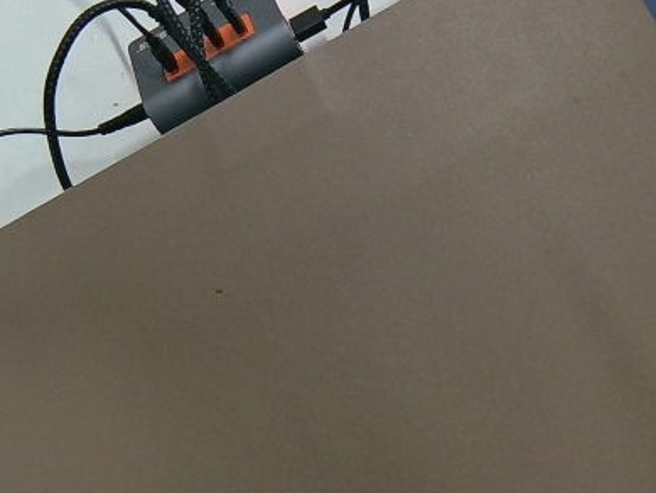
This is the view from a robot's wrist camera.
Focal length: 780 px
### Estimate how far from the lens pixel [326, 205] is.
33.5 cm.

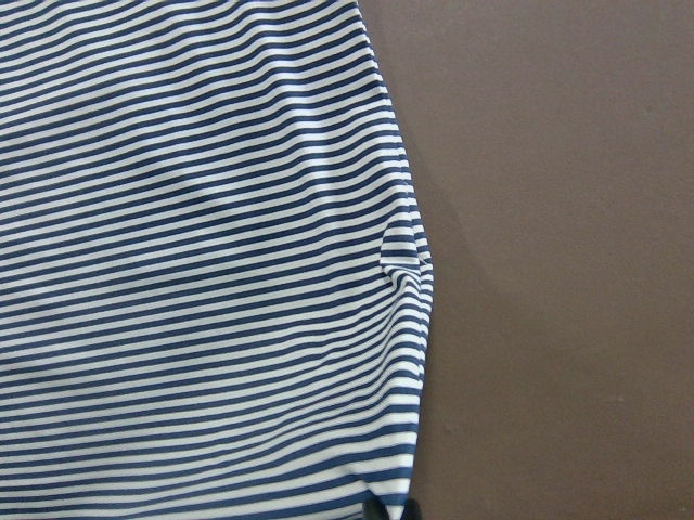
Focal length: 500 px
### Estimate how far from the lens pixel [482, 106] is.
23.2 cm.

